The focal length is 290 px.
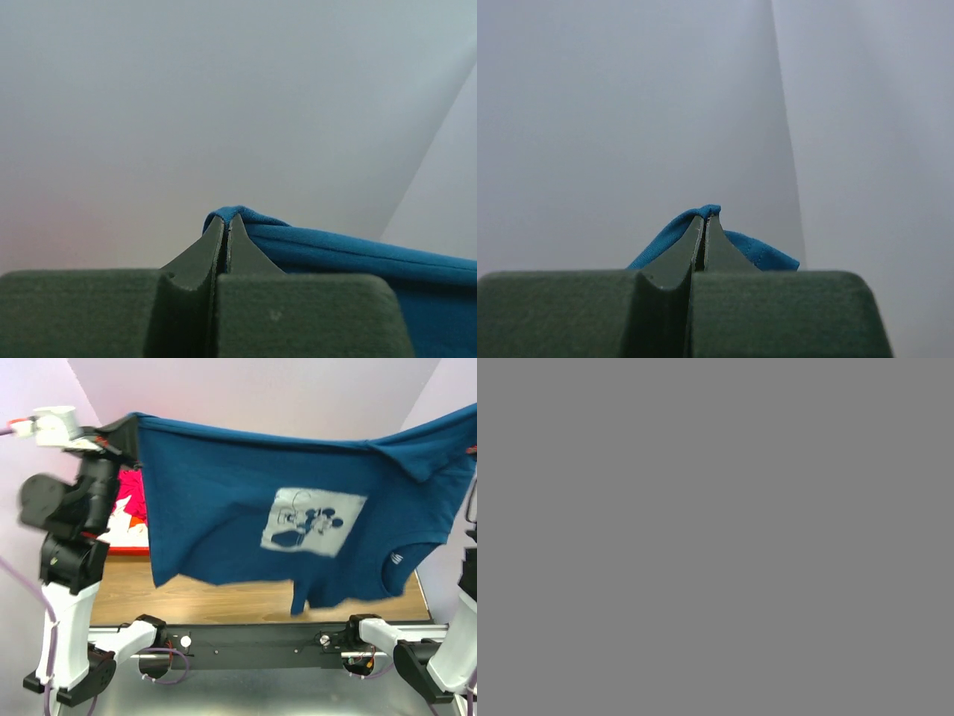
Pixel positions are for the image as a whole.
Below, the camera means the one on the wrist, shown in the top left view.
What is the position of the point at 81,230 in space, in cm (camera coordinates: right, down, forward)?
(-38.9, 11.8, 70.9)

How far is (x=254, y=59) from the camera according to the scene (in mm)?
629

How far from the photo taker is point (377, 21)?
0.668 metres

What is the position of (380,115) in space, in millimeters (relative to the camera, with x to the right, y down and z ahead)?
(385, -183, 796)

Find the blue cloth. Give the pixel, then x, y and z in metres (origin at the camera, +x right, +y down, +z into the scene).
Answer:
(313, 246), at (0.044, 0.039, 0.177)

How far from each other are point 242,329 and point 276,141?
0.726 m

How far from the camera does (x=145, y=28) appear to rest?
546 mm

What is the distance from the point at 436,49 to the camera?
0.751 m

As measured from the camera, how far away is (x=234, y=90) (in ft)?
2.122

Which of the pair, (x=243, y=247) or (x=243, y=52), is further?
(x=243, y=52)

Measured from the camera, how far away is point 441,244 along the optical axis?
0.861 meters

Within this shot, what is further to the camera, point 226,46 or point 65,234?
point 65,234

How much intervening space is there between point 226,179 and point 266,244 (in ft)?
1.923

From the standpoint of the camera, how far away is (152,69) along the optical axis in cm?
58.1

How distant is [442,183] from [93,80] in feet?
3.163

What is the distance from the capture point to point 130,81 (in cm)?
58.0

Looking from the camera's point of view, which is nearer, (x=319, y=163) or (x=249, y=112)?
(x=249, y=112)

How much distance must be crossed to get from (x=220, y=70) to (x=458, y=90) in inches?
27.58
